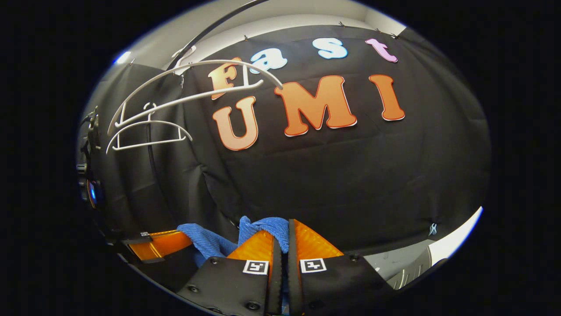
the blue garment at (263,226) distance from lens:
0.112 meters
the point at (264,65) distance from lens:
0.650 meters
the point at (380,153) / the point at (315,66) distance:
0.622 meters
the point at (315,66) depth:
0.582 meters
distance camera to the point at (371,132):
0.578 meters
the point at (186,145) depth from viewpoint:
0.770 meters
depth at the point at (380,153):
0.589 meters
